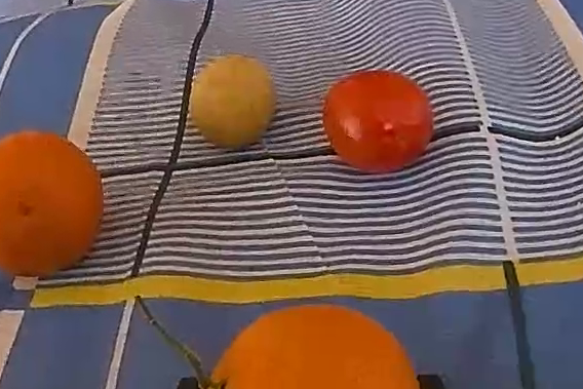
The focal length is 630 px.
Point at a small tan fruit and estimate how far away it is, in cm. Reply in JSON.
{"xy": [232, 96], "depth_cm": 17.9}
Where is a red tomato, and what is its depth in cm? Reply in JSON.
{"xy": [375, 115], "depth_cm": 15.9}
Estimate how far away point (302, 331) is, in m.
0.107
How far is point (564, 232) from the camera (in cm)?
14.3
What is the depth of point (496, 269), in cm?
14.1
